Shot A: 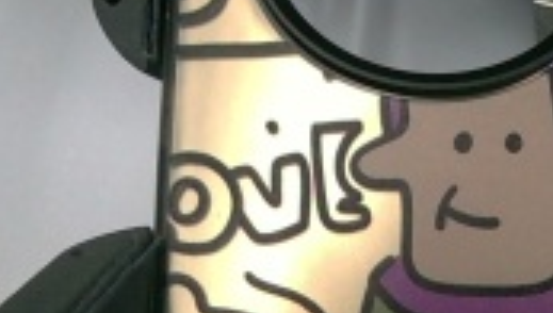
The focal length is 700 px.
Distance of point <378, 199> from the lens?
8.7 cm

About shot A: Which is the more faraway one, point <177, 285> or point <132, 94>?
point <132, 94>

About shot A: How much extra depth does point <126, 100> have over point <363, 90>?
15.5 cm

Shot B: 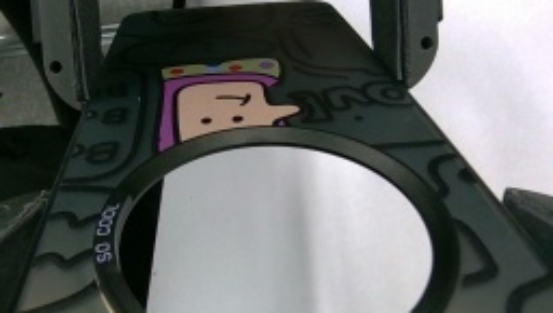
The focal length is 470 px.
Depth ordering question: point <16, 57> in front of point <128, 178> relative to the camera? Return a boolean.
false

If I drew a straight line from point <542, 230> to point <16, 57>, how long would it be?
152.1 cm

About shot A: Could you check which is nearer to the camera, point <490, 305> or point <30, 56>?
point <490, 305>

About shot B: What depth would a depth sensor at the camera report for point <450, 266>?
6.8 cm

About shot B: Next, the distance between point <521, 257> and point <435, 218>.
1.3 cm

